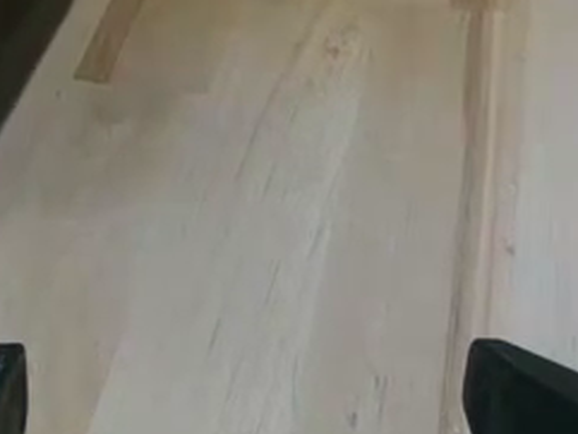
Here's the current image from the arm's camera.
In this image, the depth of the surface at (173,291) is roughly 19.1 centimeters.
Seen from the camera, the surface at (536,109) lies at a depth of 22.2 centimeters.
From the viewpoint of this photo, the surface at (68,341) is 18.4 centimeters away.
